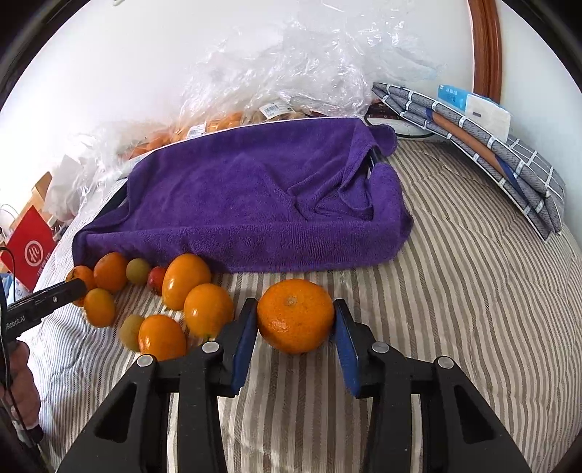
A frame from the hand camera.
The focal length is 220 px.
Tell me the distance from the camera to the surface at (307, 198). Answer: 19cm.
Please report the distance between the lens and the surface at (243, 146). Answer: 28cm.
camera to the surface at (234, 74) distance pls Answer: 33cm.
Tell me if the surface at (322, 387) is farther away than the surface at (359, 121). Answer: No.
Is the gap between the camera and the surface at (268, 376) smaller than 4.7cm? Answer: No.
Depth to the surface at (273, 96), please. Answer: 31cm.
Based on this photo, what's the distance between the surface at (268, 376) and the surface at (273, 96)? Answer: 38cm.
